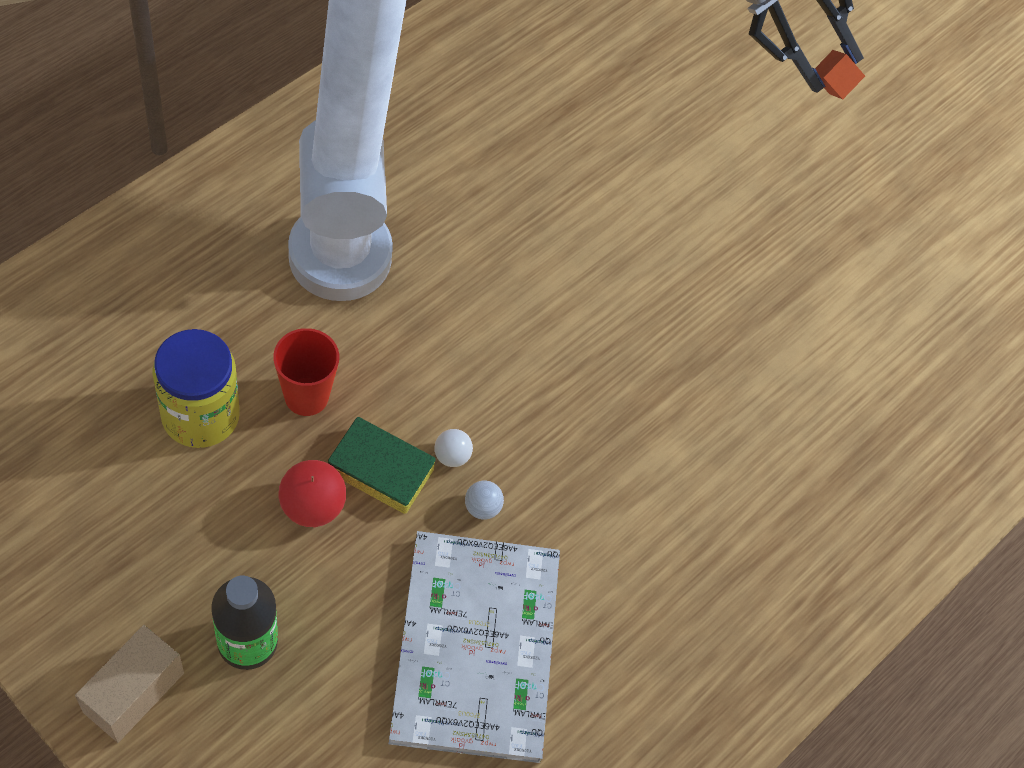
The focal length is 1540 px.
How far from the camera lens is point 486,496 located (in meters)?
1.677

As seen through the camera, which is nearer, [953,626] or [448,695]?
[448,695]

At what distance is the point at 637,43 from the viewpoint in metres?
2.055

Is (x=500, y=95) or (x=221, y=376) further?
(x=500, y=95)

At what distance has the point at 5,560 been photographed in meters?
1.625

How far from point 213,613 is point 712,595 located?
0.547 m

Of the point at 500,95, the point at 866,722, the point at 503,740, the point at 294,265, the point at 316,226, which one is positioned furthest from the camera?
the point at 866,722

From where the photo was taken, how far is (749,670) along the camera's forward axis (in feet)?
5.457

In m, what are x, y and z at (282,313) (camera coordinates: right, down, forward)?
(-0.268, -0.082, 1.802)

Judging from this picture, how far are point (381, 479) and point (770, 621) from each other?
454mm

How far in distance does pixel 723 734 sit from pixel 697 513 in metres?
0.252

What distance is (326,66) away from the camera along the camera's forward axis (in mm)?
1508

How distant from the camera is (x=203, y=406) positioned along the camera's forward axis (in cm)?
162.0

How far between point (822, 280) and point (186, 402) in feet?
2.619

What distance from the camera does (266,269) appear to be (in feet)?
5.995

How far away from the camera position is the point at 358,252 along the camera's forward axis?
5.846 feet

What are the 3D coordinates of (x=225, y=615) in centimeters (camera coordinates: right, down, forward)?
(-27.9, 22.5, 149.9)
